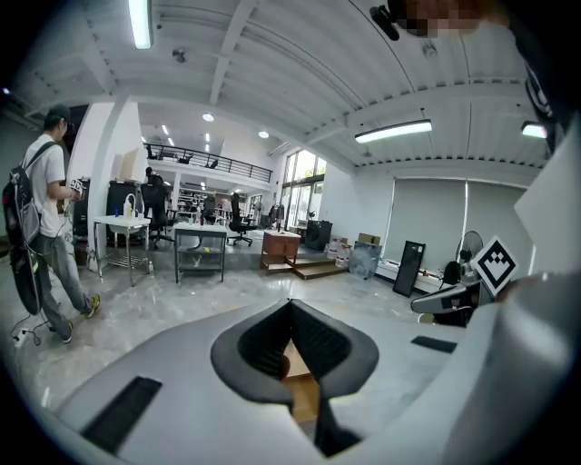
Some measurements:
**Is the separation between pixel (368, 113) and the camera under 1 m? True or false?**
False.

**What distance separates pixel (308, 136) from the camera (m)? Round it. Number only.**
2.5

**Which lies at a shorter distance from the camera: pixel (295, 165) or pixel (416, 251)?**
pixel (416, 251)

